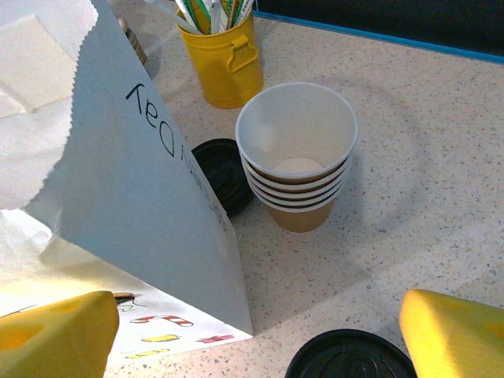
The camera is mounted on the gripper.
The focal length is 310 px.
Suppose you list the objects from nearest to farthest relative to the camera. Is the black lid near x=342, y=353 listed earlier than the handle? yes
Tap the black lid on its right side, camera view. Does the black lid end up farther or closer, relative to the handle? closer
If the arm swaps the places of the black lid and the handle, which way does the handle travel in the image, right or left? right
In the OpenGL convention, where the camera looks down the negative z axis, which object has a z value nearer to zero, the black lid or the handle? the black lid
If you slide a sheet of paper up over the printed photo from its bottom edge, which of the handle or the black lid gets hidden first? the black lid
